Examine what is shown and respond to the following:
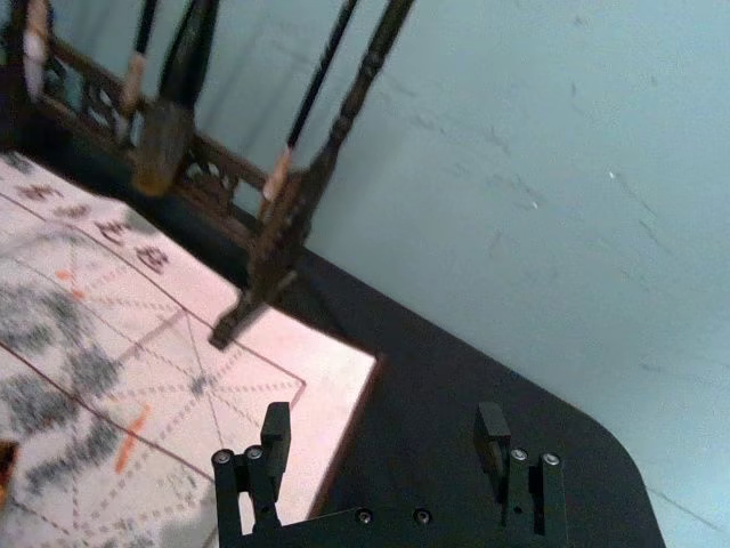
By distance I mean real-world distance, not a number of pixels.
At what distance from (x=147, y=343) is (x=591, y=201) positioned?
35.7 cm

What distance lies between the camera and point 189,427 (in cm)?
25.3

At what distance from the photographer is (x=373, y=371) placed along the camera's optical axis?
13.66 inches

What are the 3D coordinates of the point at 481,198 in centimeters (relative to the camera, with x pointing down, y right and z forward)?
(-6.7, 10.5, 39.5)

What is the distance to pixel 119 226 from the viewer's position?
0.34 m

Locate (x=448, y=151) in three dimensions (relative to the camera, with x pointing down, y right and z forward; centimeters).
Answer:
(-10.6, 7.5, 38.7)

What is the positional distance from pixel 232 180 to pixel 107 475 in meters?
0.19

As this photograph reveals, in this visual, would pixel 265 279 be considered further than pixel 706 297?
No

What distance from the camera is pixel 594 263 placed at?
15.53 inches

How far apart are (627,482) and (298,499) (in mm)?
310

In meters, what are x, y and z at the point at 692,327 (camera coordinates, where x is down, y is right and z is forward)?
(0.047, 0.294, 0.396)

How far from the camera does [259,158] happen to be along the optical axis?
1.441 feet

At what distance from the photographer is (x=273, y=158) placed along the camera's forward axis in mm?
435

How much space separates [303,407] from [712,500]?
45.5cm

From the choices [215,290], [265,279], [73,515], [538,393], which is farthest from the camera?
[538,393]

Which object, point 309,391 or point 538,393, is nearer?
point 309,391

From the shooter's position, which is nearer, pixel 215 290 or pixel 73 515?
pixel 73 515

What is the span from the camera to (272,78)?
0.40m

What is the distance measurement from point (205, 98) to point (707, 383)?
542mm

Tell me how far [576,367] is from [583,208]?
0.16m

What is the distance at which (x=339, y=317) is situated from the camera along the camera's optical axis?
389 millimetres

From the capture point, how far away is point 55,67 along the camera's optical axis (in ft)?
1.19

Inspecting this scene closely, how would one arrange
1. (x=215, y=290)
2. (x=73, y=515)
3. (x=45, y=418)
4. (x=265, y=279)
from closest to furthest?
(x=73, y=515) < (x=45, y=418) < (x=265, y=279) < (x=215, y=290)
